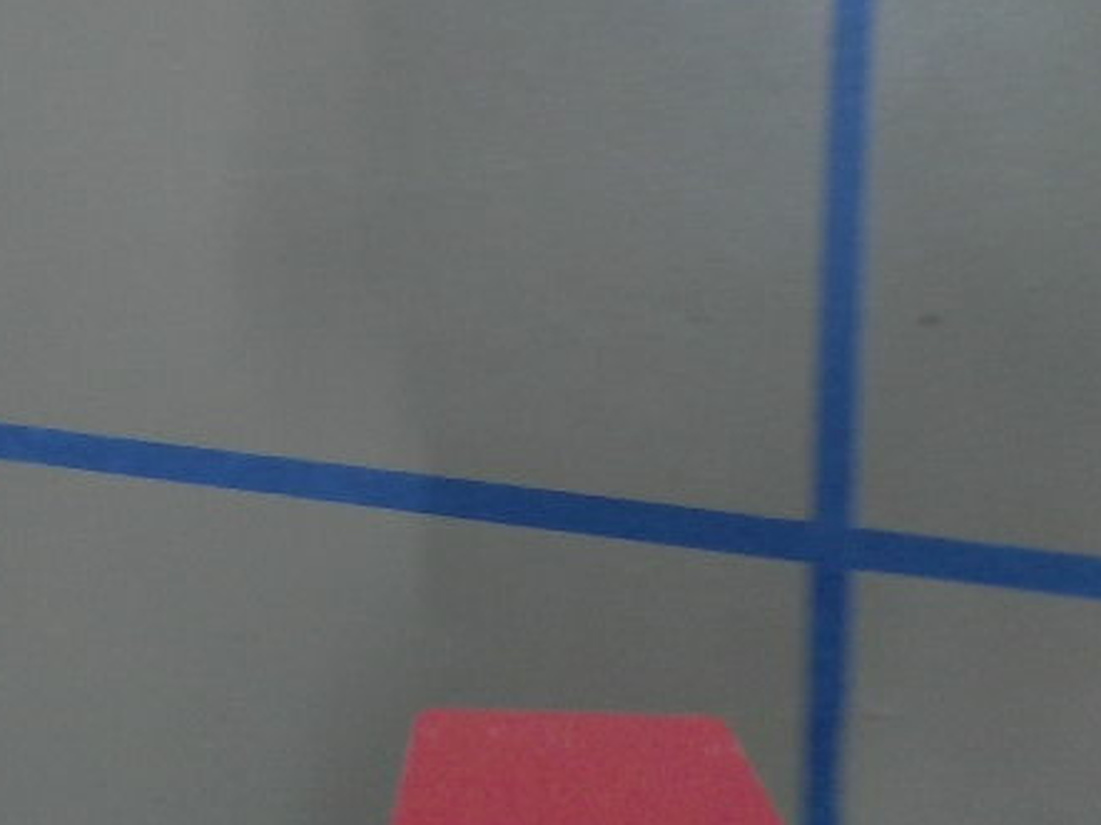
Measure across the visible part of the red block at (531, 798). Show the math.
Actual size ≈ 4.8 cm
Edge pixels: (399, 798), (768, 798)
Apparent size = 768 − 399 = 369 px
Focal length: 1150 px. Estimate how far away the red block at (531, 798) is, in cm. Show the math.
Distance from the camera = focal length × actual size / apparent size = 1150 × 4.8 / 369 = 15.0 cm
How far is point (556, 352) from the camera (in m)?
0.30
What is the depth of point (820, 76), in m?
0.29
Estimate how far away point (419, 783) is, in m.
0.15
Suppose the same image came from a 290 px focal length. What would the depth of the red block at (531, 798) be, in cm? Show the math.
Distance from the camera = focal length × actual size / apparent size = 290 × 4.8 / 369 = 3.8 cm
